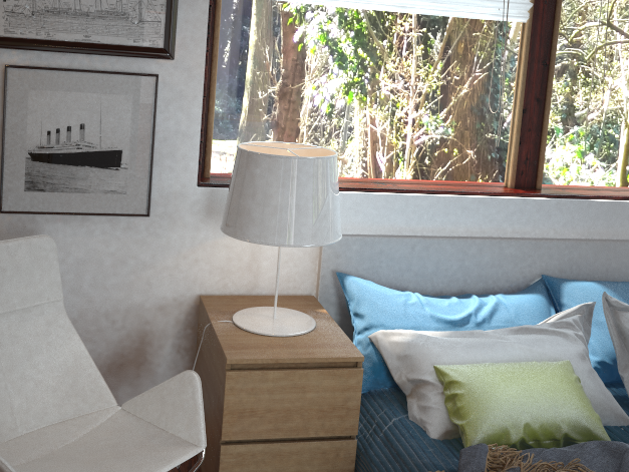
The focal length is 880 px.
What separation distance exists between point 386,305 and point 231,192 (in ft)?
2.34

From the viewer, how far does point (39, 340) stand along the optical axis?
2.68 m

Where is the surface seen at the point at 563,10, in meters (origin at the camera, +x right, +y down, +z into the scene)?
(1.01, -0.91, 3.48)

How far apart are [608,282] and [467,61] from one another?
3.36ft

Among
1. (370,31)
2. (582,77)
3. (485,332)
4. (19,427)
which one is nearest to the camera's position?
(19,427)

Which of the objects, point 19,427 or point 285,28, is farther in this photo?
point 285,28

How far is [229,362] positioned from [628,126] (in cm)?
206

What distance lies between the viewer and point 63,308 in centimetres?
278

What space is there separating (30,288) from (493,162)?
1.87m

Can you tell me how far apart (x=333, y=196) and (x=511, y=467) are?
0.94 meters

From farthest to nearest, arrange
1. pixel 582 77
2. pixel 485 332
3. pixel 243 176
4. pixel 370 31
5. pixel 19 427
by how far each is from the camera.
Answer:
1. pixel 582 77
2. pixel 370 31
3. pixel 485 332
4. pixel 243 176
5. pixel 19 427

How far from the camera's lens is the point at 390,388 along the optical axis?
3084 millimetres

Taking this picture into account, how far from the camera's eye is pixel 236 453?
2.71 meters

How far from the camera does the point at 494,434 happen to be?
2.65 m

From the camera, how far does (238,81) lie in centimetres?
321

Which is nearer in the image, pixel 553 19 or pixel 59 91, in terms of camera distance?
pixel 59 91

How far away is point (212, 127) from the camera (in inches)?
126

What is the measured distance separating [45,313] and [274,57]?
48.5 inches

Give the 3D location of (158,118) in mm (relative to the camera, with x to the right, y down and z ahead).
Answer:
(-548, -411, 3029)

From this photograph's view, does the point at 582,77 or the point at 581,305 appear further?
the point at 582,77

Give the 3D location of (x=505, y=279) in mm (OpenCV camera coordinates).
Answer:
(747, 163, 3495)

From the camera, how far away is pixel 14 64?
9.39 feet

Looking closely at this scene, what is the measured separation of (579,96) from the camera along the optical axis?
3.59 meters
